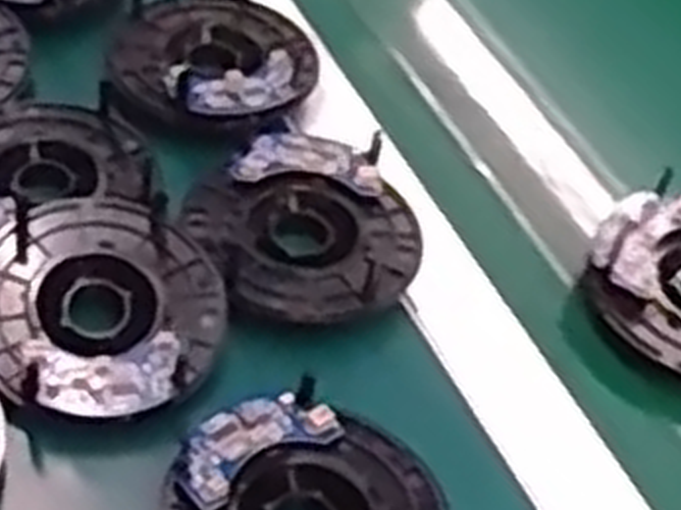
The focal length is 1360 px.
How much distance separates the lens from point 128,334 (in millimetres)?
542

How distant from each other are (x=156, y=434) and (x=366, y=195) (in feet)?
0.50

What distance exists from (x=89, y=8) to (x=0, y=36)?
54mm

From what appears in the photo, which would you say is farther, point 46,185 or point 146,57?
point 146,57

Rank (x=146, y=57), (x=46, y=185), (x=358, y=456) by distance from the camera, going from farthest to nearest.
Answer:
(x=146, y=57) → (x=46, y=185) → (x=358, y=456)

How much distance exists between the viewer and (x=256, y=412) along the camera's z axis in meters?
0.51

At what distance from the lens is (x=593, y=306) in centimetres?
61.3

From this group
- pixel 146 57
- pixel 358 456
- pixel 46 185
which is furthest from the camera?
pixel 146 57

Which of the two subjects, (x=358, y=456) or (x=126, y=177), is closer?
(x=358, y=456)

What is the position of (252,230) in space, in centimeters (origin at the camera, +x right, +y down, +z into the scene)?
(-3.9, -1.1, 59.5)

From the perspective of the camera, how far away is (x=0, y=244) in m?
0.55

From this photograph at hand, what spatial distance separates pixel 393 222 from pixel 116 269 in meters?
0.13

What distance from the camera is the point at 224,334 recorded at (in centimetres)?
54.7

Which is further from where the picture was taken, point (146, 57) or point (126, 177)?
point (146, 57)

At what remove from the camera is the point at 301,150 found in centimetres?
61.8

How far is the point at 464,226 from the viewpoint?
37.41 inches

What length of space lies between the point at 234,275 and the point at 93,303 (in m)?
0.06

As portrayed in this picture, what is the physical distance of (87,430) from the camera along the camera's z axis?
20.67 inches

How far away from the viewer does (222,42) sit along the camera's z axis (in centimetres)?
67.9

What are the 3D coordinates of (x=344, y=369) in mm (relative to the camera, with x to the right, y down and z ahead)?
(1, 47, 556)

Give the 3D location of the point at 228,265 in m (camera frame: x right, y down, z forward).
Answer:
(-0.047, 0.005, 0.568)

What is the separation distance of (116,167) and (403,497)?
20.5cm

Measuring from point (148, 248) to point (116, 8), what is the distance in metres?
0.18
